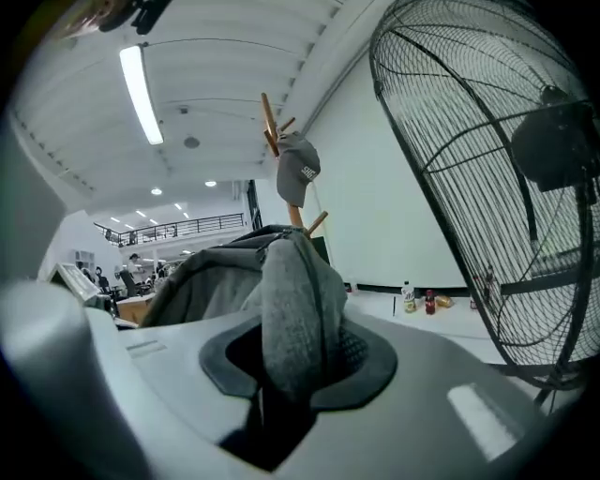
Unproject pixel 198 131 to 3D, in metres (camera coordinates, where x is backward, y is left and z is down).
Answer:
(-1.432, 1.447, -1.476)

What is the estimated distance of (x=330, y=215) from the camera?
62.53 inches

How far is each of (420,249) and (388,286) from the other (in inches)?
17.54

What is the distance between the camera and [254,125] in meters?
1.704

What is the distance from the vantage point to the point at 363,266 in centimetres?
129.9

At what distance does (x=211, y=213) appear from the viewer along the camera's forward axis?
5528 millimetres

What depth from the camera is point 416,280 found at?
866 millimetres

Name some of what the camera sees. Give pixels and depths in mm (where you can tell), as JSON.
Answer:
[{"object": "backpack", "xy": [211, 277]}, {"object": "grey cap", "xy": [298, 170], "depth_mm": 380}]

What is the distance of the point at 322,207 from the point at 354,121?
3.200 ft

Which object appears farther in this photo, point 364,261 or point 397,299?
point 364,261

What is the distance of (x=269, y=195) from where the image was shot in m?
2.753

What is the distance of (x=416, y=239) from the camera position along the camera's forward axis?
840 mm

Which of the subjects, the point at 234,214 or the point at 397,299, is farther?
the point at 234,214

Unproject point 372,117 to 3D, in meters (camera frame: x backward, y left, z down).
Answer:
(-0.895, -0.585, -0.996)

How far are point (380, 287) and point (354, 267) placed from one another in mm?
317

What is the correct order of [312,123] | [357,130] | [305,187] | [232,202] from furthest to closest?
[232,202], [312,123], [357,130], [305,187]

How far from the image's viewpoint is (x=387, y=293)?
113.2cm

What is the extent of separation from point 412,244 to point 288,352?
44.92 inches
